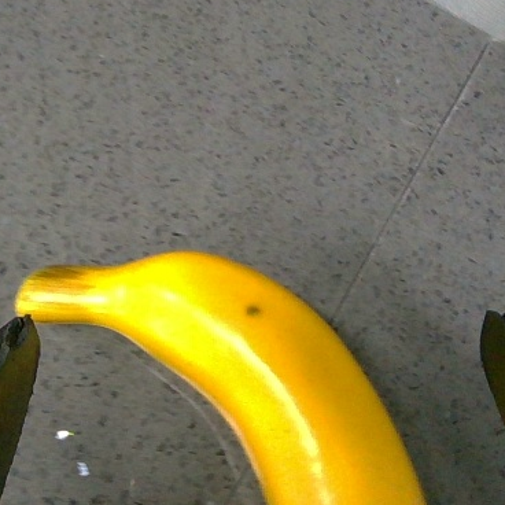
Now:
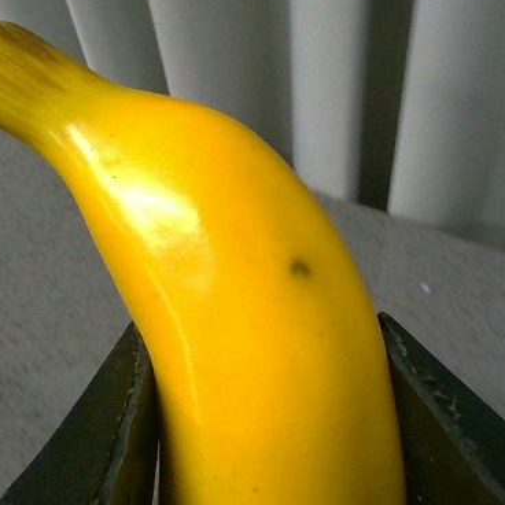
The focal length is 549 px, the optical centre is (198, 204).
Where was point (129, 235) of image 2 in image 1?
moved
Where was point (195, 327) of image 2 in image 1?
moved
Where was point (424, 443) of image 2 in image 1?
on the gripper
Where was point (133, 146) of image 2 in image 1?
moved
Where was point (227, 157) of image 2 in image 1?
moved
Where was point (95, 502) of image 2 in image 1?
on the gripper
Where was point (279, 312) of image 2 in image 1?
moved
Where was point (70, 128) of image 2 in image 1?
moved
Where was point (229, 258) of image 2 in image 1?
moved
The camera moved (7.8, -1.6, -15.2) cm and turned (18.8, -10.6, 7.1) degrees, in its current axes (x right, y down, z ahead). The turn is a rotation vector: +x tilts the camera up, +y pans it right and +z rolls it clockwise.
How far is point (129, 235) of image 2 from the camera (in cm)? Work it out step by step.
Match in image 1: it moved, so can't triangulate
Depth ≈ 8.3 cm
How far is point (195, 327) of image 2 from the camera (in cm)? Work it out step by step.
Match in image 1: it moved, so can't triangulate
Depth ≈ 7.5 cm
